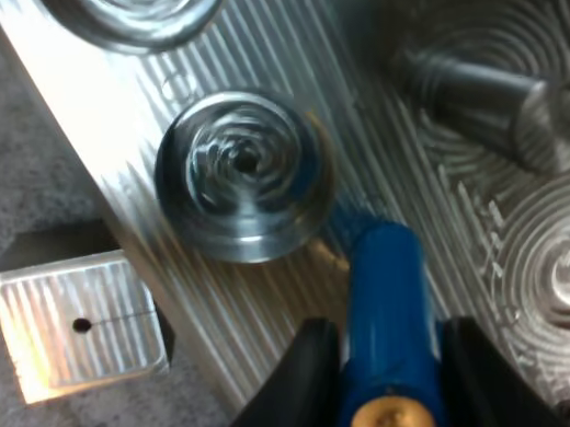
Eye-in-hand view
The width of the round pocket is 0.040 metres.
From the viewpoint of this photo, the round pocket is 0.157 metres away.
